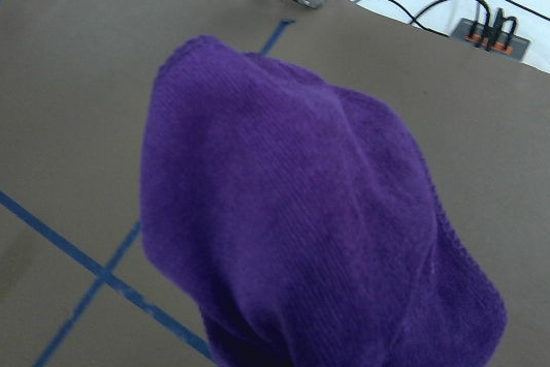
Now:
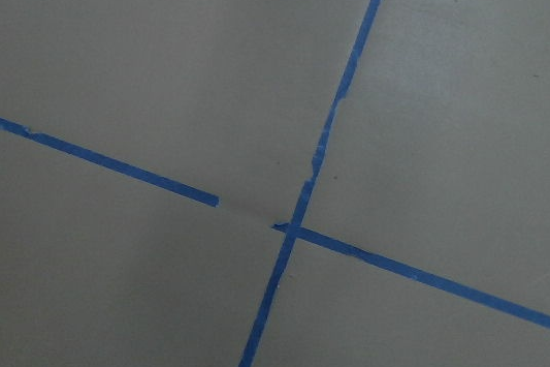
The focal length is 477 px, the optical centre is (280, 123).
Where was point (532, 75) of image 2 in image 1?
out of view
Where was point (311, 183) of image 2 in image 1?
out of view
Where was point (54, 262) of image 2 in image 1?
out of view
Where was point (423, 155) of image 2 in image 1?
out of view
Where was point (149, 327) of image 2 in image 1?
out of view
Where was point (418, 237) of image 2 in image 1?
out of view
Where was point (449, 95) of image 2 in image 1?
out of view
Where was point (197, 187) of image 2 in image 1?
out of view
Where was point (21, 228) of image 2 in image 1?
out of view
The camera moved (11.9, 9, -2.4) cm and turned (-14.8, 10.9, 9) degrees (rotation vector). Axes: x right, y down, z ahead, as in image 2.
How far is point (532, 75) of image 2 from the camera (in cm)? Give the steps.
Same point in image 1: out of view, so can't triangulate
Estimated depth ≈ 45.7 cm
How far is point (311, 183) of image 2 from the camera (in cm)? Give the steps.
Same point in image 1: out of view, so can't triangulate
Estimated depth ≈ 43.5 cm
